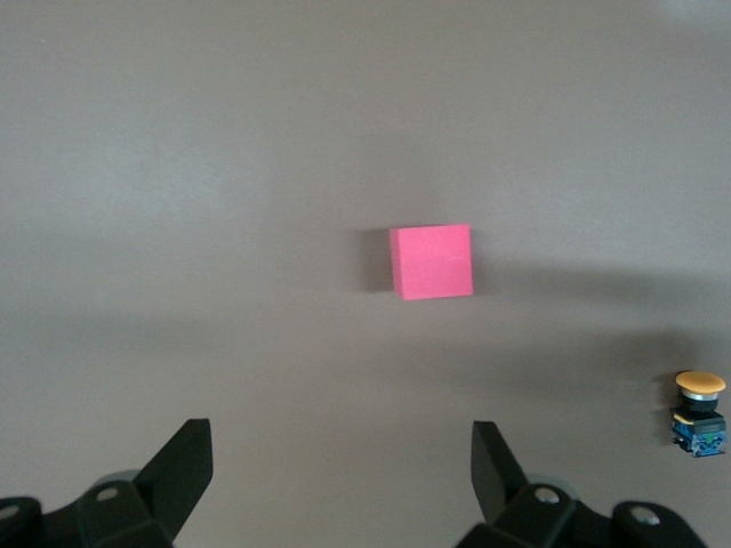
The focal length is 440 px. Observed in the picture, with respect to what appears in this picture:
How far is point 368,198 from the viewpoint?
0.412 metres

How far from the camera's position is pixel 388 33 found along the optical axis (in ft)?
1.297

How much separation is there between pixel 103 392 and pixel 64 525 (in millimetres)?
371

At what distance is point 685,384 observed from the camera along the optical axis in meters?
0.433

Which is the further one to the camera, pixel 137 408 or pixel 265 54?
pixel 137 408

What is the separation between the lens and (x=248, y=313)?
16.47 inches

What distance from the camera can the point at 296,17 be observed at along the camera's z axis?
0.389 metres

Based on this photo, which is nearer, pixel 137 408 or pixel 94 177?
pixel 94 177

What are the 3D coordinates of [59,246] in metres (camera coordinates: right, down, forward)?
(-0.281, -0.030, 0.399)

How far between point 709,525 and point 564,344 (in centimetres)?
26.8

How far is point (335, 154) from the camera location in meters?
0.405

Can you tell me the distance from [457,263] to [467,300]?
79mm

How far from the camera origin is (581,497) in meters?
0.464

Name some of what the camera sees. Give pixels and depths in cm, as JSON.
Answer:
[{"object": "red cube", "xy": [431, 260], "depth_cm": 36.1}, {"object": "button", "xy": [698, 412], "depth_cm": 43.4}]

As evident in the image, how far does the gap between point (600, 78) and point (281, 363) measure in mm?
405

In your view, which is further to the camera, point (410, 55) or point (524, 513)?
point (410, 55)

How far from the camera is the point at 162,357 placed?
0.418m

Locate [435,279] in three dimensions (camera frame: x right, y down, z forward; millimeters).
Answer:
(55, 0, 364)
